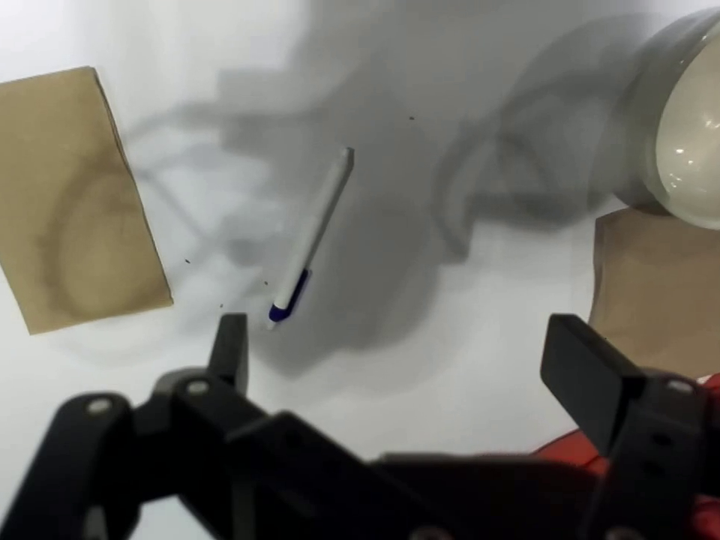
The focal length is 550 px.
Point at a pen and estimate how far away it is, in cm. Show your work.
Position in the image: (313, 233)
Endpoints: (272, 326), (351, 147)
Apparent size = √((351 - 272)² + (326 - 147)²) = 196 px
True size ≈ 13.8 cm
Depth = focal length × true size / apparent size = 550 × 13.8 / 196 = 38.7 cm
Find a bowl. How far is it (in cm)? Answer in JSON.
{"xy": [710, 104], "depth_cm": 35.3}
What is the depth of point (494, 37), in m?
0.33
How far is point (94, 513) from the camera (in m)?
0.08
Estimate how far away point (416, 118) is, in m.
0.35
